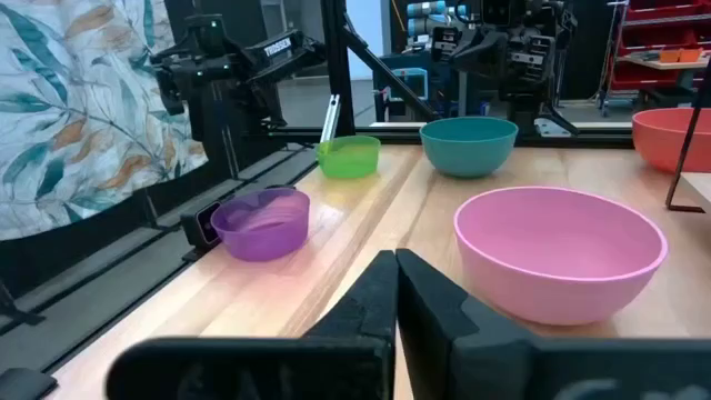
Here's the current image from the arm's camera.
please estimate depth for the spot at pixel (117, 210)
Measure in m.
roughly 2.152 meters

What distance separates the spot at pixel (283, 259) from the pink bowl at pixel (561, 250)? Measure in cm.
roughly 28.8 centimeters

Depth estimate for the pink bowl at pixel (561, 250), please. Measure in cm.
roughly 34.0 centimeters

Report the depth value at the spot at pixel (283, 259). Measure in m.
roughly 0.408 meters

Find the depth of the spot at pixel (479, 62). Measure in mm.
roughly 504 millimeters

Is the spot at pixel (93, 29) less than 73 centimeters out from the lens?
no

